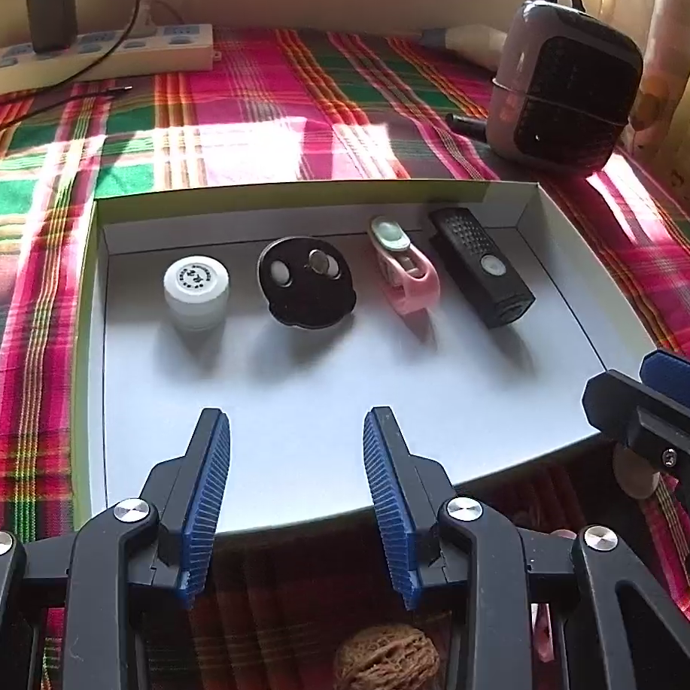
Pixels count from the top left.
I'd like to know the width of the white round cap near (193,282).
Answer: 0.026 meters
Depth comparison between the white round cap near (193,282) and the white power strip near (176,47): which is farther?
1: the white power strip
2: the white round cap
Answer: 1: the white power strip
